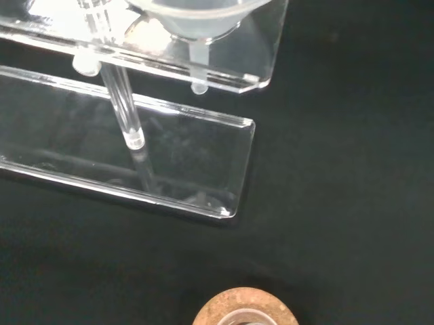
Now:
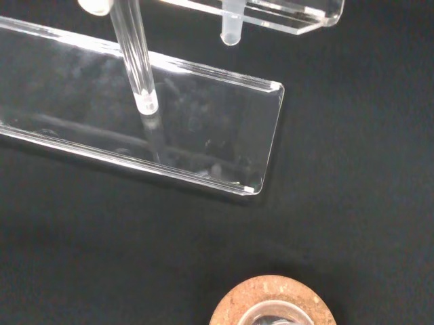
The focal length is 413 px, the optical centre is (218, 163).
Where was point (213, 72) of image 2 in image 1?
[193, 111]
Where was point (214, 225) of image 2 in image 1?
[195, 245]
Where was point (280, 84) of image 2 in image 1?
[251, 121]
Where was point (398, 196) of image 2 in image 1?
[356, 215]
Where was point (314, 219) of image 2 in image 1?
[282, 237]
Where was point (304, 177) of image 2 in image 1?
[274, 201]
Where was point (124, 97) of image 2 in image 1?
[115, 134]
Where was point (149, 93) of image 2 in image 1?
[136, 131]
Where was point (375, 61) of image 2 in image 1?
[334, 97]
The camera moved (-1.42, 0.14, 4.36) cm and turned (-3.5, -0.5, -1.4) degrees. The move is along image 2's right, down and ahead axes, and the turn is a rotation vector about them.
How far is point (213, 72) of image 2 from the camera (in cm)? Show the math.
In image 1: (193, 111)
Lens distortion: small
Without the rotation = (193, 111) rotated by (3.5, 0.5, 1.4) degrees = (198, 85)
Shift in x = 198 − 213 = -15 px
Pixels from centre = 198 − 218 = -20 px
Depth = (focal length × move right − pixels from centre × move ahead) / shift = (413 × (-1.42) − (-20) × 4.36) / (-15) = (-586.46 − (-87.2)) / (-15) = -499.26 / (-15) = 33.3 cm
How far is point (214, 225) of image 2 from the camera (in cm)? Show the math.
In image 1: (195, 245)
Lens distortion: small
Without the rotation = (195, 245) rotated by (3.5, 0.5, 1.4) degrees = (197, 218)
Shift in x = 197 − 214 = -17 px
Pixels from centre = 197 − 218 = -21 px
Depth = (focal length × move right − pixels from centre × move ahead) / shift = (413 × (-1.42) − (-21) × 4.36) / (-17) = (-586.46 − (-91.56)) / (-17) = -494.9 / (-17) = 29.1 cm
